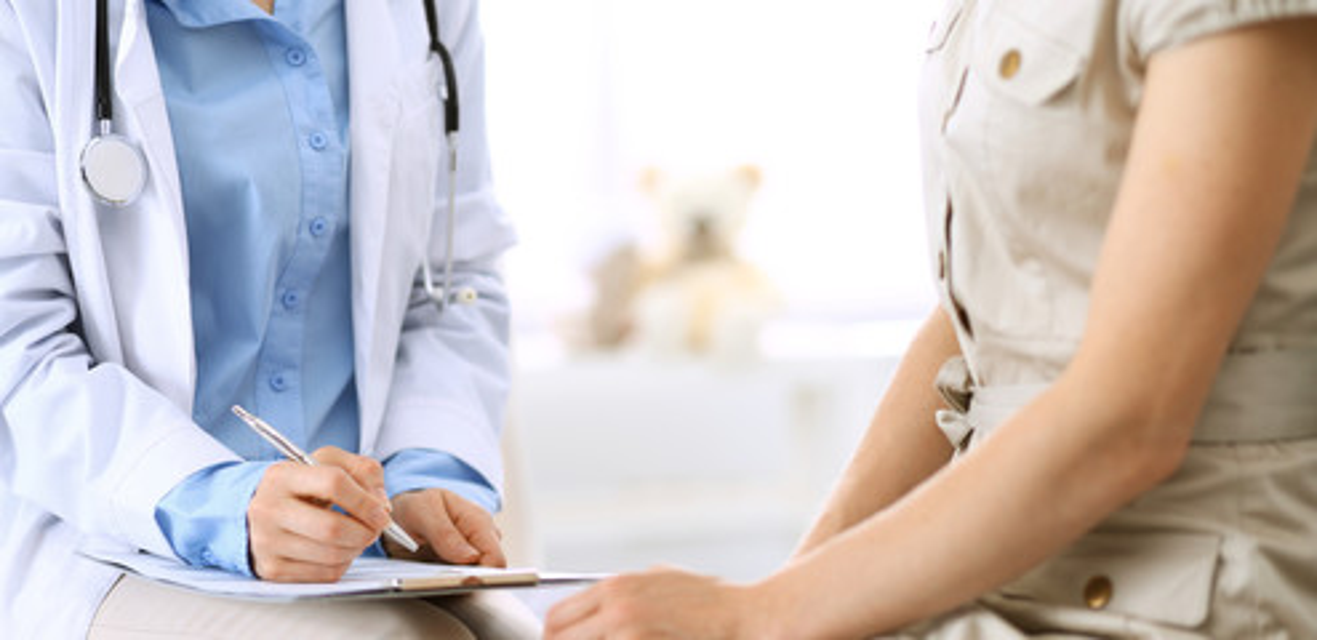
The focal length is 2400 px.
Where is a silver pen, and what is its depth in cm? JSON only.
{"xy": [310, 462], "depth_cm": 143.5}
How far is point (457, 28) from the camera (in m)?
1.747
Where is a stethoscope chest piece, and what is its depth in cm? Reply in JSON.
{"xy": [113, 169], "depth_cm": 149.7}
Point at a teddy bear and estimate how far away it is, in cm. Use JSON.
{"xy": [686, 276], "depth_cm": 357.6}
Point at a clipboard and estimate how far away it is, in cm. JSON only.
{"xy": [334, 590], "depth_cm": 130.4}
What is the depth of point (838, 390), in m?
3.547
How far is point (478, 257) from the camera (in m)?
1.757
